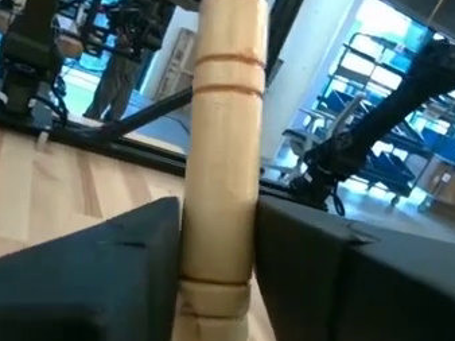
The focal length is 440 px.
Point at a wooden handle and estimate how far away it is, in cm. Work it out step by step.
Pixel: (222, 165)
Opposite edges: (186, 183), (257, 189)
Span in pixels = sqrt((257 - 186)^2 + (189 - 183)^2) = 71 px
Actual span ≈ 1.6 cm
Distance = focal length * actual span / span in pixels = 440 * 1.6 / 71 = 9.9 cm
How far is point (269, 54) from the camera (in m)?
0.742
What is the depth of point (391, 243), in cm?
6.0
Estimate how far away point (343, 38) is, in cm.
418.5
